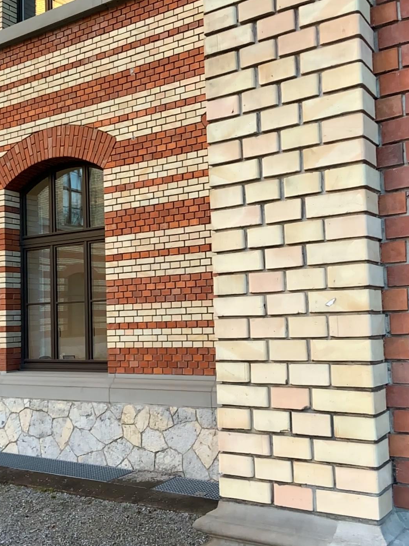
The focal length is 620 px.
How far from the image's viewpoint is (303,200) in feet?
5.90

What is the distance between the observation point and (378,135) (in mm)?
1807

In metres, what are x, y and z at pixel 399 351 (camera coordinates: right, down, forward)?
(0.56, 0.22, 1.76)

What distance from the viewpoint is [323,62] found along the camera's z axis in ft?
5.85

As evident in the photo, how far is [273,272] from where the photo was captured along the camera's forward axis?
1.84 m

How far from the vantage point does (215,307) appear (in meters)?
1.97

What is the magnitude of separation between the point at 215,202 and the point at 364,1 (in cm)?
74

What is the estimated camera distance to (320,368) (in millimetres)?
1746

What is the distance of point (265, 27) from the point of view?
74.3 inches

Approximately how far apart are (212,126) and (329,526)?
1.25 metres

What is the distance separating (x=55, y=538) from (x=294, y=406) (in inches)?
134

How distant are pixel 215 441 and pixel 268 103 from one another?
1059 mm

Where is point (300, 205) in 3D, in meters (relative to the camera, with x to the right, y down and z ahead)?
(0.28, -0.20, 1.81)

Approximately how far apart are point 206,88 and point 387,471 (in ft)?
4.27

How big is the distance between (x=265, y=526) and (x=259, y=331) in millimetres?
564

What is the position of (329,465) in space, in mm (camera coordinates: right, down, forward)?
(349, 538, 1717)

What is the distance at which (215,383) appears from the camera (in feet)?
6.40

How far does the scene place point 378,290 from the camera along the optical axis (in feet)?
5.75
